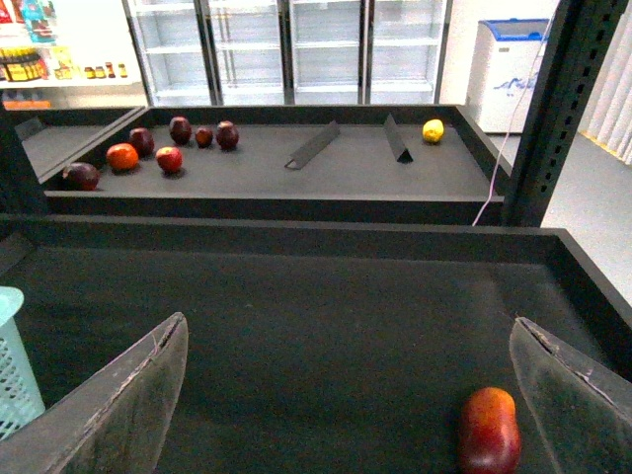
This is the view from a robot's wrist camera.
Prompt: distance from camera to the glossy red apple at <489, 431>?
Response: 43.8 cm

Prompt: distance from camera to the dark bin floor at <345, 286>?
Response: 72.8 cm

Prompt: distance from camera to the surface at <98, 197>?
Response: 90.9 cm

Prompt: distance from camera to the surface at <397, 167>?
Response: 115.5 cm

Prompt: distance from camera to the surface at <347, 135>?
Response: 139.5 cm

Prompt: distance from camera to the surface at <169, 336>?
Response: 8.8 cm

